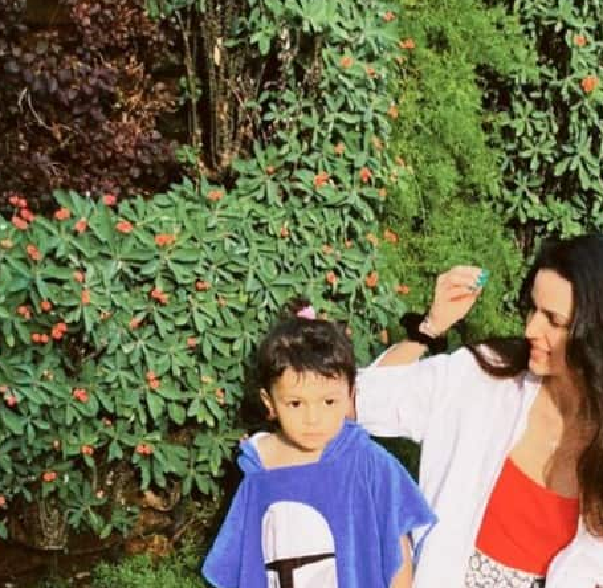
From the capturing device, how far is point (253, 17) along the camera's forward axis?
3.16 metres

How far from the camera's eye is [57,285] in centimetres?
281

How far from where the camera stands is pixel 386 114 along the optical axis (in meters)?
3.42

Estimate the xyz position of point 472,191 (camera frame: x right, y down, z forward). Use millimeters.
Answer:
(610, -366, 4189)

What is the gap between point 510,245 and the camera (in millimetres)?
4228

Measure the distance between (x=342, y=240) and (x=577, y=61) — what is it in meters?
1.32

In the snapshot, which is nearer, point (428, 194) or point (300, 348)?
point (300, 348)

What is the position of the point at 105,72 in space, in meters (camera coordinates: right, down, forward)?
(-0.52, -0.59, 3.23)

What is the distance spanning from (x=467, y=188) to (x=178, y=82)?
1244mm

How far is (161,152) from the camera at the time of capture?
131 inches

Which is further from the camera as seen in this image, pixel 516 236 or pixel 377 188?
pixel 516 236

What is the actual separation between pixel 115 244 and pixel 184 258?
18cm

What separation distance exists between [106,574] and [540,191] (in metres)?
2.13

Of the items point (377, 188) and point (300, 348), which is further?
point (377, 188)

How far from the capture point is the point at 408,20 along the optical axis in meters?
3.92

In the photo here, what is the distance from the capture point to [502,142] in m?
4.25

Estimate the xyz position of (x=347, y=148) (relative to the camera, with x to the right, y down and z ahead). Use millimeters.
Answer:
(131, -402, 3304)

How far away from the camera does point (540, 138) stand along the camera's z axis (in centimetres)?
423

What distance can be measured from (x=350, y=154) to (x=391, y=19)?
45cm

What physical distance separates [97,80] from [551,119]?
1.75m

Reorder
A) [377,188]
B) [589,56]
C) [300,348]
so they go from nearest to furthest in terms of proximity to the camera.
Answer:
[300,348], [377,188], [589,56]

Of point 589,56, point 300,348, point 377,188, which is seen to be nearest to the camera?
point 300,348

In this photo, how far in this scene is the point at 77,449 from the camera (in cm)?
291
